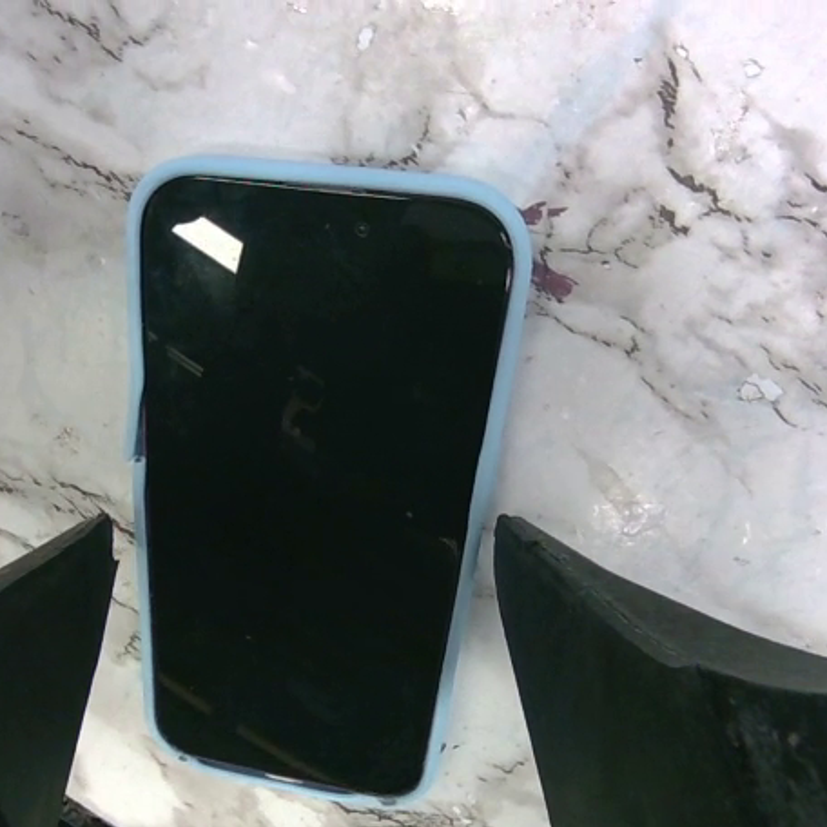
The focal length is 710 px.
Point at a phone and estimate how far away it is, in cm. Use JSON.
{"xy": [329, 312], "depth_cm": 13.2}
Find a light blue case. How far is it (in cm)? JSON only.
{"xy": [220, 167], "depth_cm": 12.7}
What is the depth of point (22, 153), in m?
0.14
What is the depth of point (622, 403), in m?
0.14
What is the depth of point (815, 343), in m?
0.13
